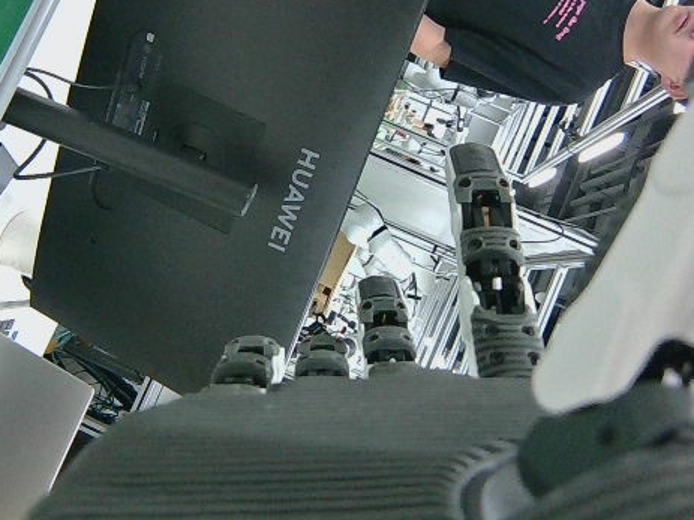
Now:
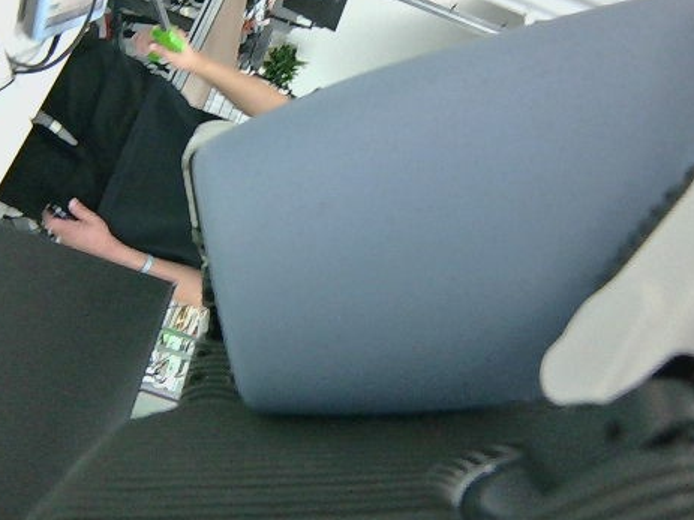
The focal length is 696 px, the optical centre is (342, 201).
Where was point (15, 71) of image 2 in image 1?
out of view
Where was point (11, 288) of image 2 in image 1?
out of view
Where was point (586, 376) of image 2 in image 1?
on the gripper
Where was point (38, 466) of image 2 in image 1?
[323, 104]
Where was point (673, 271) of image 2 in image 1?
on the gripper
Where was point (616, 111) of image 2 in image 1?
out of view
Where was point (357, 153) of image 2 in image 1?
out of view
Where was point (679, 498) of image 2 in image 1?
on the gripper
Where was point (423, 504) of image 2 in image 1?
on the gripper
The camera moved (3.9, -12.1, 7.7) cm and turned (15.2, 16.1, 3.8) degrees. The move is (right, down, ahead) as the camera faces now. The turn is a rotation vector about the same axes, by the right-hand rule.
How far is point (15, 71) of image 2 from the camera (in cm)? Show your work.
Same point in image 1: out of view, so can't triangulate
Depth ≈ 109.1 cm
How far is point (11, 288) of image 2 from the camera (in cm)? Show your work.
Same point in image 1: out of view, so can't triangulate
Depth ≈ 55.7 cm
